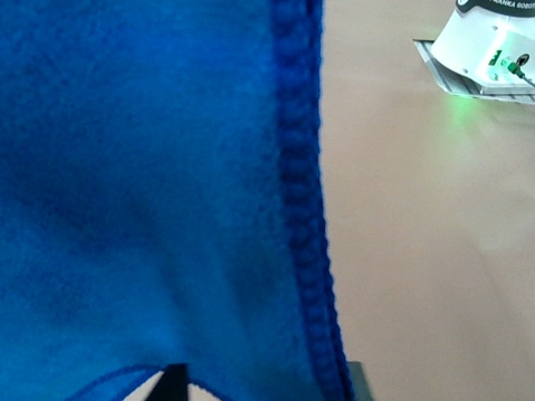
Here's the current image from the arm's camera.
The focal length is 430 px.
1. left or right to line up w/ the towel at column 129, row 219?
Left.
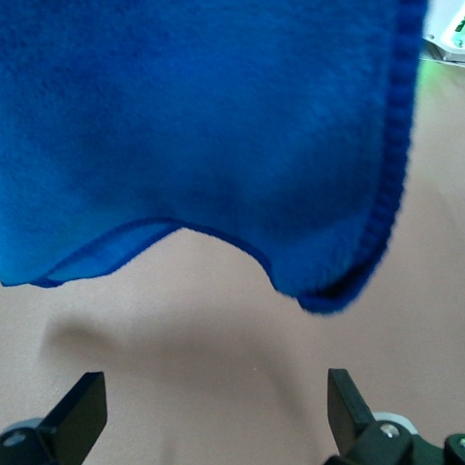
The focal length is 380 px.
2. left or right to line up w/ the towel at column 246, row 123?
Right.
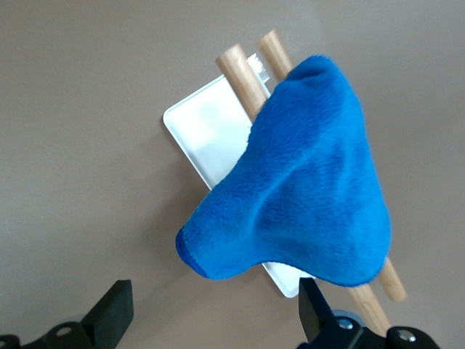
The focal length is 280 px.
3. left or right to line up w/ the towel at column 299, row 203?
Right.
